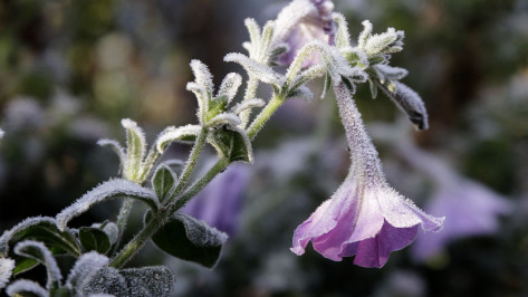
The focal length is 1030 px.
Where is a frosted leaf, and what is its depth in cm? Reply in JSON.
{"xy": [106, 194], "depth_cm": 29.5}
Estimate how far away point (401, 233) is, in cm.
31.5
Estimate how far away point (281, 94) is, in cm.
32.0
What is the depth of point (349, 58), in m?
0.321
